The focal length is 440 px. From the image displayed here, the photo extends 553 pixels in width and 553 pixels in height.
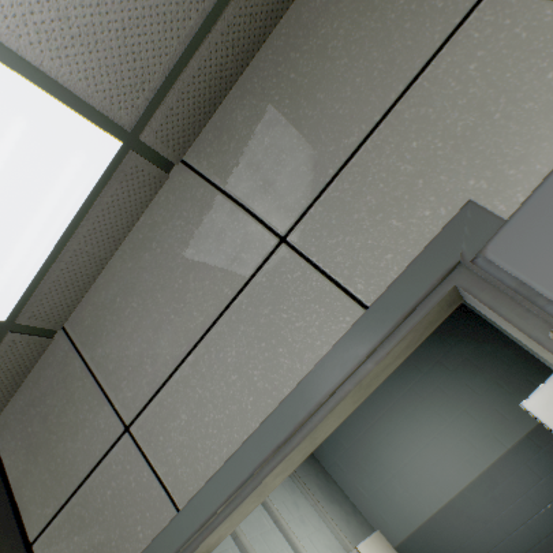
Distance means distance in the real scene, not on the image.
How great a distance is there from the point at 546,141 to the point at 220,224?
3.46 ft

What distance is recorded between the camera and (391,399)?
4884 millimetres

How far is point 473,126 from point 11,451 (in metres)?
2.40

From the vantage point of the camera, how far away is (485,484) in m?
4.30

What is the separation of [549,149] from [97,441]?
1876mm

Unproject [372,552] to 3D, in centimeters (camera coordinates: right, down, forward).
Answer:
(79, 233, 364)

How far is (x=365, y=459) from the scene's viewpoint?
483 centimetres

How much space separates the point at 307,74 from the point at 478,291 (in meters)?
1.02

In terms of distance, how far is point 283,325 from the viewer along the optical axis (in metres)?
1.50

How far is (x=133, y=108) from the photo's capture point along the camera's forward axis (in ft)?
5.42

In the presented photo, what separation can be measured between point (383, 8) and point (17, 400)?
2.36m

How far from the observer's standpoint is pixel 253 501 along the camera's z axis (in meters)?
1.48

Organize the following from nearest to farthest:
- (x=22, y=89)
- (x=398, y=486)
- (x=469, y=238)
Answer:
(x=469, y=238) → (x=22, y=89) → (x=398, y=486)

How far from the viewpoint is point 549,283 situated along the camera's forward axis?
3.58ft

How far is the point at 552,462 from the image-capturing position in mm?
4136

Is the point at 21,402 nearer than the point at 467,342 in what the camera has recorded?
Yes

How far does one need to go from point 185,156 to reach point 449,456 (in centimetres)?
406

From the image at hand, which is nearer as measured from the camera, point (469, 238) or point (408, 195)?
point (469, 238)

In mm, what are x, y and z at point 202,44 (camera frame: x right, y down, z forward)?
(-290, -872, 1699)

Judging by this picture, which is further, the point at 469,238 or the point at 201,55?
the point at 201,55

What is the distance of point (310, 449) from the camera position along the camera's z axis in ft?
4.92

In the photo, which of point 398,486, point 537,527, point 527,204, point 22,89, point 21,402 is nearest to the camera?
point 527,204

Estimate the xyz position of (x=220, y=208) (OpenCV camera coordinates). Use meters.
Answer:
(-0.23, -0.27, 1.76)
